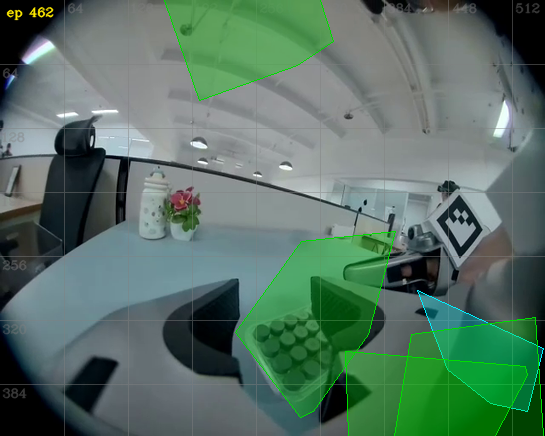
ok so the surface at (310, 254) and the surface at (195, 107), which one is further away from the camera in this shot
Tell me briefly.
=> The surface at (195, 107), I'd say.
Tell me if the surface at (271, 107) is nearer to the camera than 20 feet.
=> yes
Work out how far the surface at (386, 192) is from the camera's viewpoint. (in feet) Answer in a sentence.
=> I'd estimate 12.6 feet.
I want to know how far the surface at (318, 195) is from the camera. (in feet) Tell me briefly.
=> Roughly 15.3 feet.
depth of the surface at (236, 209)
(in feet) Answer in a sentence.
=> It's about 2.0 feet away.
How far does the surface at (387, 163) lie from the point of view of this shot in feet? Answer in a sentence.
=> It's 8.6 feet away.
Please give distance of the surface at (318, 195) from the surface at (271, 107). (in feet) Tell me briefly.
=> Approximately 11.0 feet.
